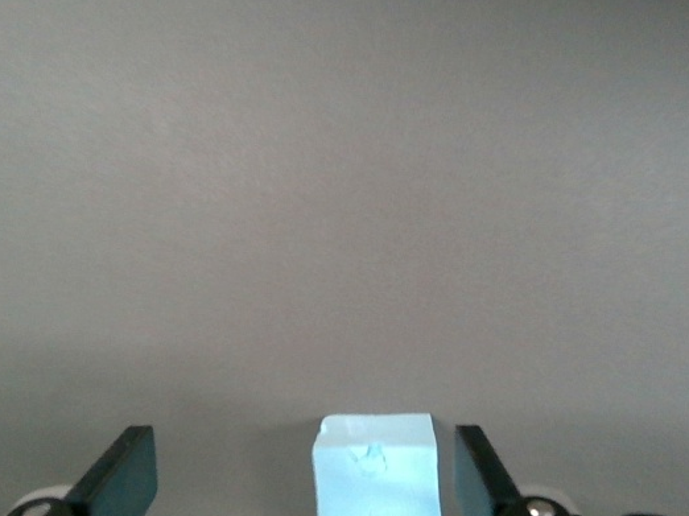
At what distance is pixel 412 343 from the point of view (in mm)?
297

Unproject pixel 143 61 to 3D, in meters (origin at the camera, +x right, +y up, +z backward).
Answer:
(-0.125, 0.122, -0.311)

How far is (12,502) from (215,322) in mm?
173

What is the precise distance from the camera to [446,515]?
0.293m

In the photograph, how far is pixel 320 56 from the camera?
1.000ft

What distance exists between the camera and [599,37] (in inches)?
11.61

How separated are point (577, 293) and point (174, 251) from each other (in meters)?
0.236

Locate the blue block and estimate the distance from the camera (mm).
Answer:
(378, 492), 232 mm

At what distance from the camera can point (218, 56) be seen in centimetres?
30.8

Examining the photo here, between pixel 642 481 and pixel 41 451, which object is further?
pixel 41 451

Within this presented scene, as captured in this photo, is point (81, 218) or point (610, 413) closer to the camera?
point (610, 413)

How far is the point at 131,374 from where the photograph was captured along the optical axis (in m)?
0.306

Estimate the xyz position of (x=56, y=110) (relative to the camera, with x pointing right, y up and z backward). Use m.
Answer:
(-0.181, 0.093, -0.314)

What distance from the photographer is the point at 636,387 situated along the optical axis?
0.288 m

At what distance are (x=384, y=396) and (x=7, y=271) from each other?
0.247 m

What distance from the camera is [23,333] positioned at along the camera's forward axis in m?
0.311

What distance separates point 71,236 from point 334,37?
0.662 feet
